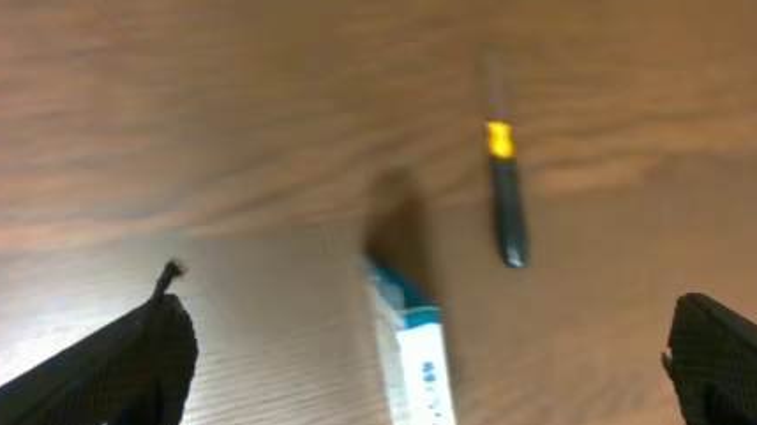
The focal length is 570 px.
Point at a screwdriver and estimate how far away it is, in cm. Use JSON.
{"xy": [500, 140], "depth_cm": 38.5}
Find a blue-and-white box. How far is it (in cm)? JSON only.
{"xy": [406, 316], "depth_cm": 30.2}
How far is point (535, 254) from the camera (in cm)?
40.8
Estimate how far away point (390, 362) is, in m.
0.34
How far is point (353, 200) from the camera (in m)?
0.37
